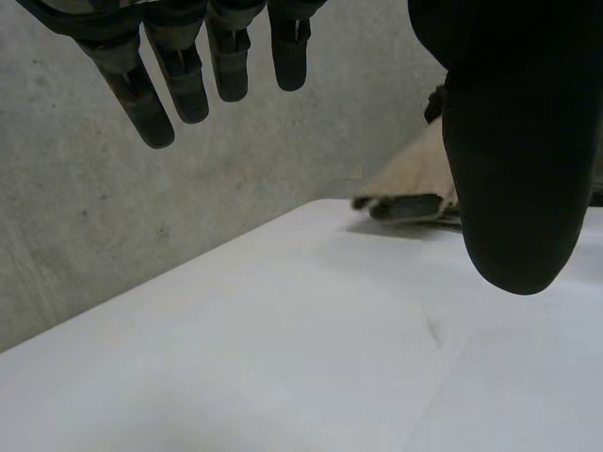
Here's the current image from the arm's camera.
The depth gap between the spot at pixel (x=201, y=142) and the farther spot at pixel (x=361, y=96) is 38.2 cm.
Seen from the camera, of the spot at pixel (x=111, y=195) and the spot at pixel (x=370, y=56) the further one is the spot at pixel (x=370, y=56).
The distance of the spot at pixel (x=370, y=56) from the spot at pixel (x=373, y=56) is about 1.4 cm.
As the crow flies, the spot at pixel (x=201, y=142) to the spot at pixel (x=188, y=237) is 19.1 cm.
The spot at pixel (x=487, y=427) has a depth from the camera of 27.0 cm.
Of the spot at pixel (x=188, y=237) and the spot at pixel (x=373, y=56), the one sitting further away is the spot at pixel (x=373, y=56).
